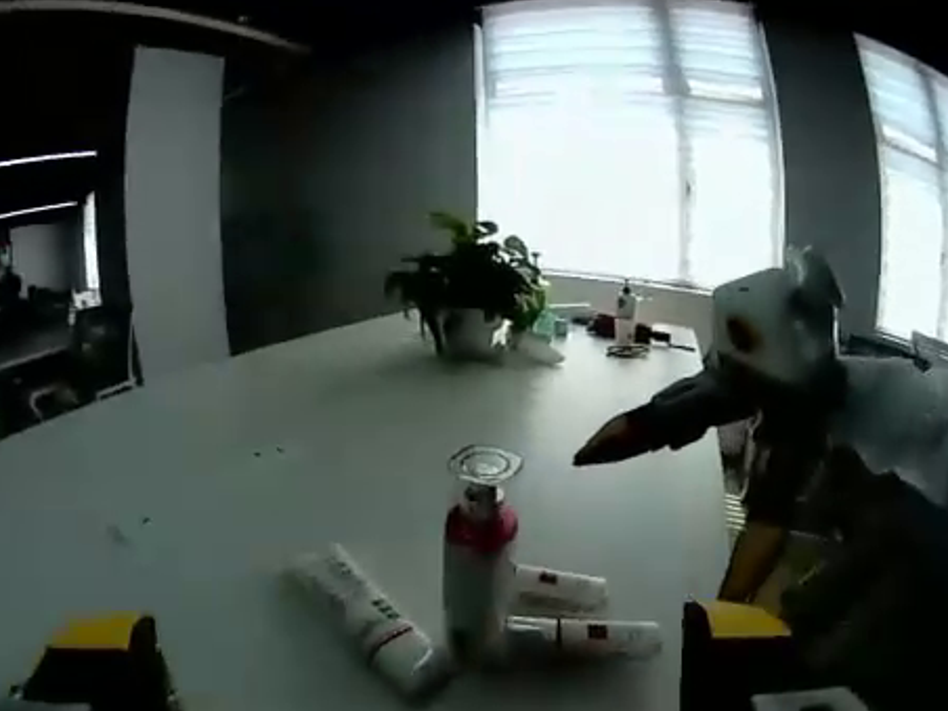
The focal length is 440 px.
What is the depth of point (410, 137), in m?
2.51
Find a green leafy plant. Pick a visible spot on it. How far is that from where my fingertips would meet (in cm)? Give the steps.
Where the fingertips would meet: pixel (412, 579), depth ≈ 12.4 cm
Green leafy plant: pixel (485, 273), depth ≈ 100.7 cm
Forward = object depth - fingertip depth = 100.7 - 12.4 = 88.3 cm
Right of the fingertips ≈ 15.6 cm
Down from the fingertips ≈ -37.1 cm
Distance = √(forward² + right² + down²) = √(88.3² + 15.6² + (-37.1)²) = 97.0 cm
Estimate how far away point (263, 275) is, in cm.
346.3
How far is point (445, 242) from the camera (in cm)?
263.7
